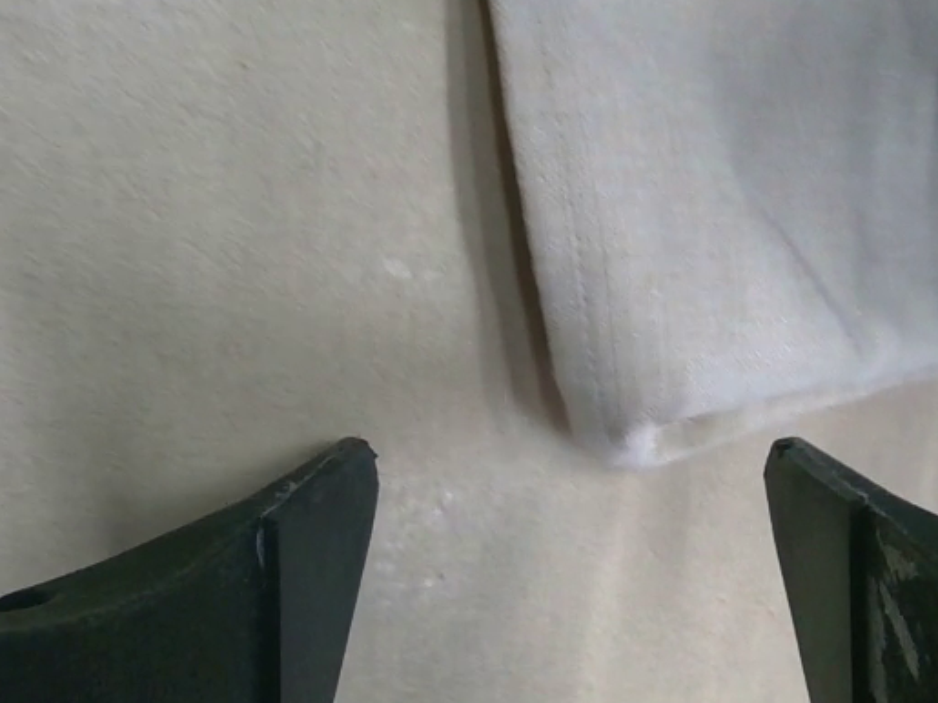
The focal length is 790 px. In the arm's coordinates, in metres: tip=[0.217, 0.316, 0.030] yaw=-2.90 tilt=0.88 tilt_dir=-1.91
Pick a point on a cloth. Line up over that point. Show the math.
Cloth: pixel (816, 239)
Going straight down, the gripper lands at: (503, 423)
Offset right in the image ~ 0.092 m
Offset up in the image ~ 0.038 m
Image right, in the arm's axes = (cos(yaw), sin(yaw)) = (cos(-2.90), sin(-2.90)) = (-0.971, -0.239)
Image up, in the arm's axes = (-sin(yaw), cos(yaw)) = (0.239, -0.971)
Move = offset right * image right + offset up * image up = 0.092 * (-0.971, -0.239) + 0.038 * (0.239, -0.971) = (-0.080, -0.059) m
Goal = tip + move = (0.217, 0.316) + (-0.080, -0.059) = (0.137, 0.257) m
Length of the move = sqrt((-0.080)**2 + (-0.059)**2) = 0.099 m
Already lined up (within 0.02 m)? 0.099 >= 0.02, so no
